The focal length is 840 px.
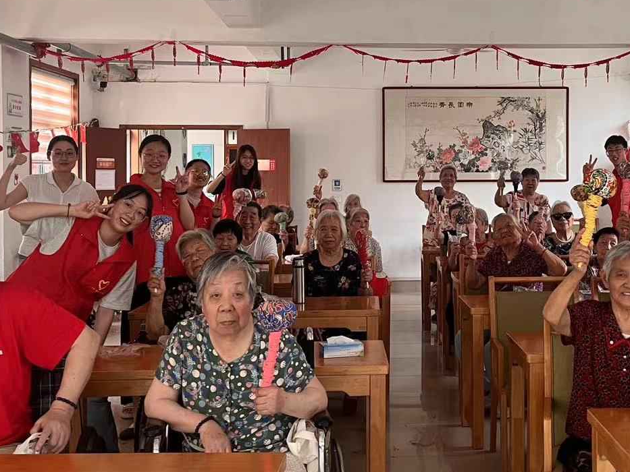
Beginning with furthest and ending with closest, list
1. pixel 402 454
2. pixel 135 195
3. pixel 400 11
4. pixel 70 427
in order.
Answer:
pixel 400 11, pixel 402 454, pixel 135 195, pixel 70 427

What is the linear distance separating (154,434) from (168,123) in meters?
8.94

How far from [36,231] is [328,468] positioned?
1957mm

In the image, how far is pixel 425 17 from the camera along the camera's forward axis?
270 inches

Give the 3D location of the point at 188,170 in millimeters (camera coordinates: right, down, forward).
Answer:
(-768, -409, 5243)

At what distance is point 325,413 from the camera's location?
2638mm

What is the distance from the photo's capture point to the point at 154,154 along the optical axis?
4.62 m

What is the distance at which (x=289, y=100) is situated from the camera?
1078cm

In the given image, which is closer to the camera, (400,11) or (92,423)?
(92,423)

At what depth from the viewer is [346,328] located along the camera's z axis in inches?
157

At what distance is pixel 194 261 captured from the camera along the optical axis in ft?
12.9

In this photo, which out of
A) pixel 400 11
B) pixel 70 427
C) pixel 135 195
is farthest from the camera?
pixel 400 11

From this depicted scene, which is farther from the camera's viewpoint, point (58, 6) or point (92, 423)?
point (58, 6)

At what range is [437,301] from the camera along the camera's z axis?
6763mm

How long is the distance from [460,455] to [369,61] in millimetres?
7193

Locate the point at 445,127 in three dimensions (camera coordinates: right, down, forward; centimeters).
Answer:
(167, -138, 1051)

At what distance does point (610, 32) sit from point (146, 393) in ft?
17.8

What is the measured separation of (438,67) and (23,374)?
8606mm

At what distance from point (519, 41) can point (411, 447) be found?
391cm

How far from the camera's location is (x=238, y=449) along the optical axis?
8.37 feet

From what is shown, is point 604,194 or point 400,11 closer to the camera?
point 604,194

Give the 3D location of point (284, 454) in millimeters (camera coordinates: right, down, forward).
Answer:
(-69, 526, 2091)

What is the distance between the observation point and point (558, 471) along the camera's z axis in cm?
265
